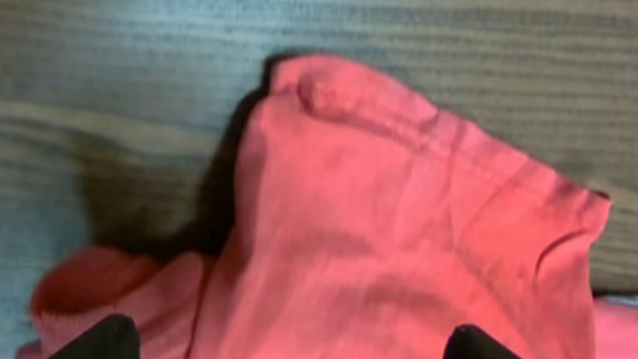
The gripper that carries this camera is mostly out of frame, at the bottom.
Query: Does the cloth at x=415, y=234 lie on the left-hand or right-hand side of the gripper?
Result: right
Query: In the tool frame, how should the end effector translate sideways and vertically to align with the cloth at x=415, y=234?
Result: 5.0 cm to the right, then 5.2 cm down
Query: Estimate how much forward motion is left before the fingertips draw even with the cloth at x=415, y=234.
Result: 11.1 cm
